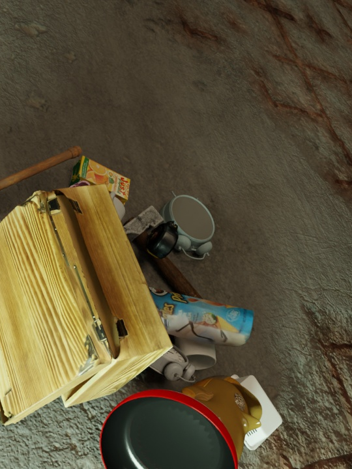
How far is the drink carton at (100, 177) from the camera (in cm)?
123.1
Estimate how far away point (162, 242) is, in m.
1.142
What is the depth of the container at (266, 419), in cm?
112.7
